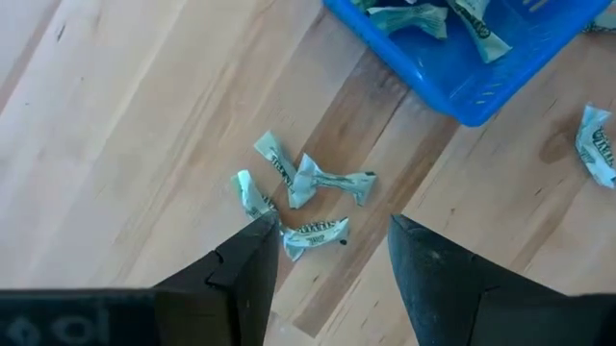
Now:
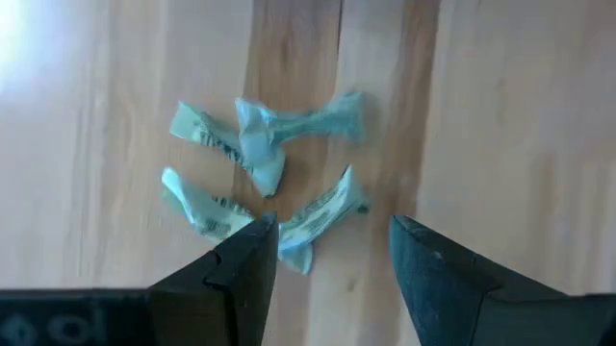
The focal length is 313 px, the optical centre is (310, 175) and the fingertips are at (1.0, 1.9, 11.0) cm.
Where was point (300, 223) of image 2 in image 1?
[306, 235]
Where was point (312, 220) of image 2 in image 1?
[314, 236]
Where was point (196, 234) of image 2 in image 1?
[243, 212]
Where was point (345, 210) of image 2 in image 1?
[334, 239]
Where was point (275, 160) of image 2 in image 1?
[309, 193]
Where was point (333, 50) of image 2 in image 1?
[372, 141]
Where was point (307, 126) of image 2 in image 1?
[336, 184]
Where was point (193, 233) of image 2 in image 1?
[242, 210]
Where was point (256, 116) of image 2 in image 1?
[311, 168]
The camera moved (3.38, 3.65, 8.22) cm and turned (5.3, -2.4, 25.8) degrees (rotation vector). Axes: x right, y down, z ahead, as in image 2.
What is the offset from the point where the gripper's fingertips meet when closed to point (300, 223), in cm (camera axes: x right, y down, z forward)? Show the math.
Same point in image 1: (306, 235)
Lens distortion: small
Without the rotation = (306, 235) rotated by (-5.3, 2.4, -25.8) degrees = (352, 258)
Parallax in x = 352 - 300 = 52 px
Pixels from centre = 352 - 310 = 42 px
Depth = (focal length · move right - pixels from centre · move ahead) / parallax = (313 · 3.38 - 42 · 8.22) / 52 = (1057.94 - 345.24) / 52 = 712.7 / 52 = 13.7 cm
Right of the camera = (x - centre x) · depth / focal length = (300 - 310) · 13.7 / 313 = -0.4 cm
Down from the camera = (y - centre y) · depth / focal length = (223 - 175) · 13.7 / 313 = 2.1 cm
Offset = (right, down, depth) - fingertips = (-0.4, 2.1, 13.7) - (1.0, 1.9, 11.0) = (-1.4, 0.2, 2.7) cm
Between the fingers? no
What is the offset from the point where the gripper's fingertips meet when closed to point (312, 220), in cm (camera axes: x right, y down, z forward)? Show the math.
Same point in image 1: (314, 236)
Lens distortion: small
Without the rotation = (314, 236) rotated by (-5.3, 2.4, -25.8) degrees = (360, 255)
Parallax in x = 360 - 312 = 48 px
Pixels from centre = 360 - 310 = 50 px
Depth = (focal length · move right - pixels from centre · move ahead) / parallax = (313 · 3.38 - 50 · 8.22) / 48 = (1057.94 - 411) / 48 = 646.94 / 48 = 13.5 cm
Right of the camera = (x - centre x) · depth / focal length = (312 - 310) · 13.5 / 313 = 0.1 cm
Down from the camera = (y - centre y) · depth / focal length = (220 - 175) · 13.5 / 313 = 1.9 cm
Offset = (right, down, depth) - fingertips = (0.1, 1.9, 13.5) - (1.0, 1.9, 11.0) = (-0.9, 0.0, 2.5) cm
Between the fingers? no
